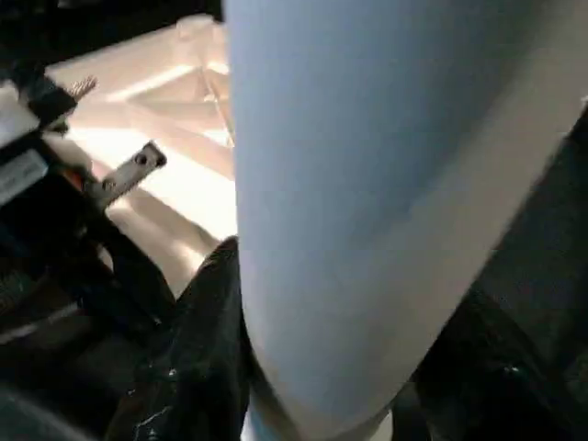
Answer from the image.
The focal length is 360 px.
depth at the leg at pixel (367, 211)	0.05 m
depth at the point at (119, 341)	0.20 m
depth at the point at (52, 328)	0.21 m
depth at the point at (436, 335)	0.07 m
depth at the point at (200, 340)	0.06 m
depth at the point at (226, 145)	0.32 m
